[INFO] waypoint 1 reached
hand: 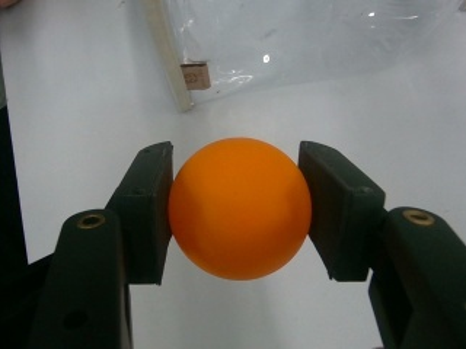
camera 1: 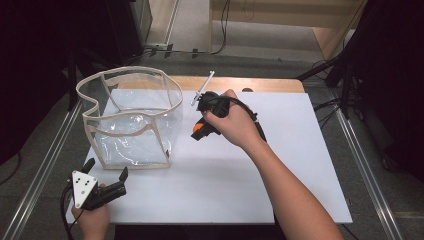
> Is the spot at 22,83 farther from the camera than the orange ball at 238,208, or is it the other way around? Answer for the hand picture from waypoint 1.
spot at 22,83
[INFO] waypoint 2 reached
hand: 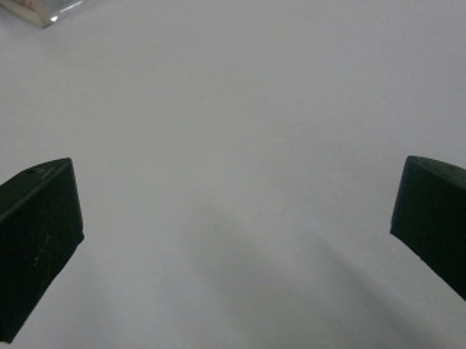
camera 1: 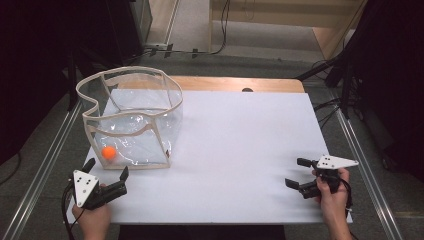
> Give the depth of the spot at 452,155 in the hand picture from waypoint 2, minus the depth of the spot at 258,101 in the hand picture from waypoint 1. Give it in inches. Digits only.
-4.3
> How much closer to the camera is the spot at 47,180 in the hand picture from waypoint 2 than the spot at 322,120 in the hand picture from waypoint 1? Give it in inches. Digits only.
7.0
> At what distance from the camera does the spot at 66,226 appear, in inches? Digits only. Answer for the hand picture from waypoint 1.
2.7
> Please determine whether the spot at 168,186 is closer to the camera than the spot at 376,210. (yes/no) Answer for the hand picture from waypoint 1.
No.
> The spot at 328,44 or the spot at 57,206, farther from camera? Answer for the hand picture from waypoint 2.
spot at 328,44
